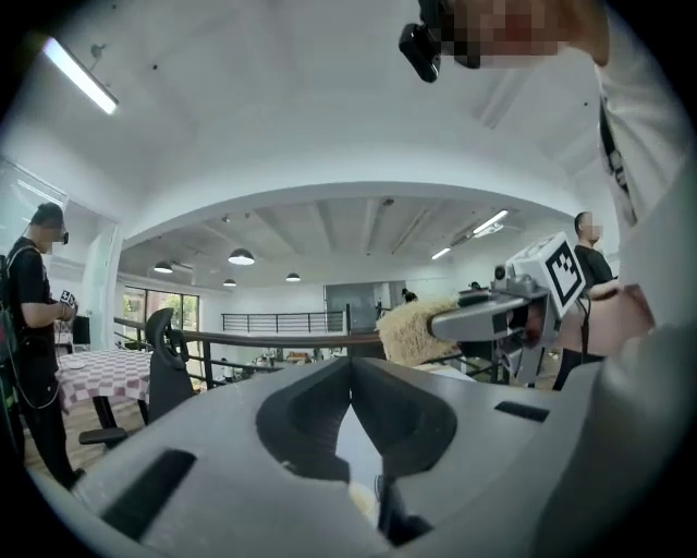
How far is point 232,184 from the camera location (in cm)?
123.8

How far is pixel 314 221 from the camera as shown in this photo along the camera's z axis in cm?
476.7

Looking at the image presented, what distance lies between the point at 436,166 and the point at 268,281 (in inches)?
290.26

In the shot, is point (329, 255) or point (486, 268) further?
point (329, 255)

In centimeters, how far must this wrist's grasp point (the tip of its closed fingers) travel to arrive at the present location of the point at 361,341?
102.5

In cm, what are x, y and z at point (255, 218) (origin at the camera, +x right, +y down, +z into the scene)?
(-257.2, -163.2, 404.3)

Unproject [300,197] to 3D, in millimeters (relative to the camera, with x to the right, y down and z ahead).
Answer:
(-434, -712, 1350)

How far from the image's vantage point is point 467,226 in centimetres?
456.8

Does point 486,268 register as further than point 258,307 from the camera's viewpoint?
No

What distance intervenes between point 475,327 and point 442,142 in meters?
2.083

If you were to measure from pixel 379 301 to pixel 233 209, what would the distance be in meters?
6.589

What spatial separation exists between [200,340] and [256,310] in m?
6.683

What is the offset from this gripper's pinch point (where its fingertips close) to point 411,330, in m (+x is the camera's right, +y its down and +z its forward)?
(0.057, 0.002, 0.052)

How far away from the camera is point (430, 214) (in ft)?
13.345

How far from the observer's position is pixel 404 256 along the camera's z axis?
7.347 m

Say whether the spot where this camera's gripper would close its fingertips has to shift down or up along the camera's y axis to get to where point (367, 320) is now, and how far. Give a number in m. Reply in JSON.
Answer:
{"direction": "down", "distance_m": 1.874}

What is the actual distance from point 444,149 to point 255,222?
4699mm

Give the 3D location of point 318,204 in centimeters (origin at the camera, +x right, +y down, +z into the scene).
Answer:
(-78.5, -190.4, 402.6)

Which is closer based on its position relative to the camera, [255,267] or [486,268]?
[486,268]

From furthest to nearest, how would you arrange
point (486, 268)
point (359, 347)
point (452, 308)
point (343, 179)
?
point (486, 268), point (343, 179), point (359, 347), point (452, 308)

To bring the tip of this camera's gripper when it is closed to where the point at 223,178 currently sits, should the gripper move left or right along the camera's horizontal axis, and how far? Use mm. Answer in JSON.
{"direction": "left", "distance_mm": 1251}

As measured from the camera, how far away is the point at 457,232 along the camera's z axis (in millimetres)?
5086

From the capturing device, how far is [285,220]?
4.509 m

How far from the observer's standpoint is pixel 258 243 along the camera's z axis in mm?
5469

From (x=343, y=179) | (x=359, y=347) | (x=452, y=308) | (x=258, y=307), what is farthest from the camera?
(x=258, y=307)

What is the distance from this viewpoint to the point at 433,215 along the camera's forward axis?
4162mm

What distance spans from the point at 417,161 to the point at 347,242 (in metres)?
5.220
